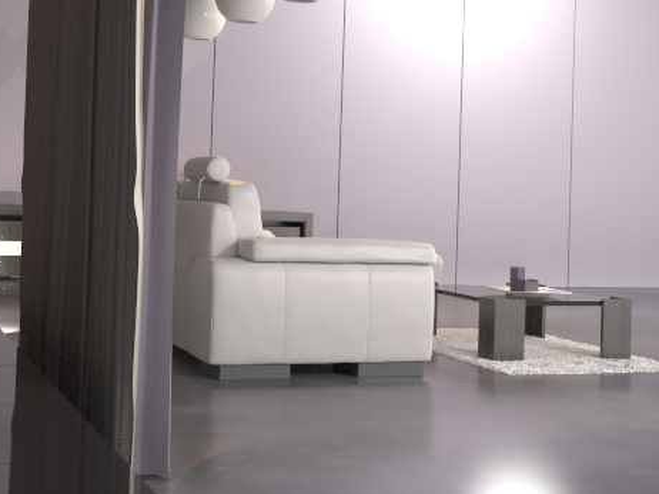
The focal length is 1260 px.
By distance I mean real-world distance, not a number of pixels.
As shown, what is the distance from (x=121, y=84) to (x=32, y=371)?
69cm

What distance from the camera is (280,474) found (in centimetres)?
332

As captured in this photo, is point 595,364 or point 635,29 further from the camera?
point 635,29

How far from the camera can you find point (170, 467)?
3.36 m

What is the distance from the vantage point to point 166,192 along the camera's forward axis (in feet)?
10.3

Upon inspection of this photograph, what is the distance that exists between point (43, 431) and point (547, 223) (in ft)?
26.9

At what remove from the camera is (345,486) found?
127 inches

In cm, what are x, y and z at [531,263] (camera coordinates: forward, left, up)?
(1008, -160, -12)

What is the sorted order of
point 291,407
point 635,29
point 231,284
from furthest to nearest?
1. point 635,29
2. point 231,284
3. point 291,407

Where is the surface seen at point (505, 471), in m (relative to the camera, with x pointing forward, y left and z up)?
(3.45, -0.47, -0.60)

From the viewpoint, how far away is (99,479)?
6.29 ft

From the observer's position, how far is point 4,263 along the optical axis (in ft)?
27.0

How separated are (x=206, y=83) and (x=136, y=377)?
656cm

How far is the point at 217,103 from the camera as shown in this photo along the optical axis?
9.10m

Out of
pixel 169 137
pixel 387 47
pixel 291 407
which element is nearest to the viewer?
pixel 169 137

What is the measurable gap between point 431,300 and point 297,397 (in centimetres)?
85

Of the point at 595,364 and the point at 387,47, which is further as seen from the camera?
the point at 387,47

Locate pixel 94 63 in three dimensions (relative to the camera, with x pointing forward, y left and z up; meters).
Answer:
(3.28, 0.62, 0.48)

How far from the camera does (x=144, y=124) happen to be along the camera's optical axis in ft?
10.2

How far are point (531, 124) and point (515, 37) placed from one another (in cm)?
70

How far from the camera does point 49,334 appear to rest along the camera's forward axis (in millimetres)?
3744

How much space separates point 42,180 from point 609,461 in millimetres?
1937
